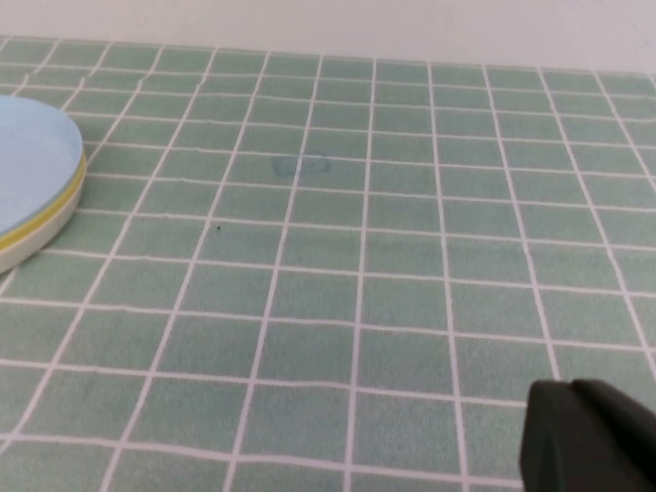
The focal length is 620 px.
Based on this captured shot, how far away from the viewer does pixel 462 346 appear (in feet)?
1.04

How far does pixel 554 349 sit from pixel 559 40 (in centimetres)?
33.9

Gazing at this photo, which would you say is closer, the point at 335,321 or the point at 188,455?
the point at 188,455

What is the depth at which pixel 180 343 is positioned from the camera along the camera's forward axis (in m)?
0.31

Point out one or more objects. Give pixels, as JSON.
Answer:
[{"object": "yellow band", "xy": [41, 219]}]

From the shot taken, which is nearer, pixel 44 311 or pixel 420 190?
pixel 44 311

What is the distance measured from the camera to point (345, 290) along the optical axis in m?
0.34

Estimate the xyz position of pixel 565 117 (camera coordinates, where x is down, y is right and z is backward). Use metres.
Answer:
(-0.108, 0.195, -0.496)

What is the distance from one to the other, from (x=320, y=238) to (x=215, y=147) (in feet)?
0.41

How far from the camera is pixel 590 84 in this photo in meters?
0.54

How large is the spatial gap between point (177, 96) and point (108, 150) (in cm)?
8.8

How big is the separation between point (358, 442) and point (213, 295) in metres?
0.12

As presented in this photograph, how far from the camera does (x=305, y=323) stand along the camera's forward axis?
324 mm

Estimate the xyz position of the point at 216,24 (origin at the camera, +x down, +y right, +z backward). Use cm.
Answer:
(-20.6, -9.2, -55.8)

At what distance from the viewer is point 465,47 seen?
0.56m

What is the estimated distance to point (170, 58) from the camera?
0.55 meters

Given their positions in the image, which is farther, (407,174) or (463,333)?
(407,174)

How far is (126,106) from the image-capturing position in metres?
0.49
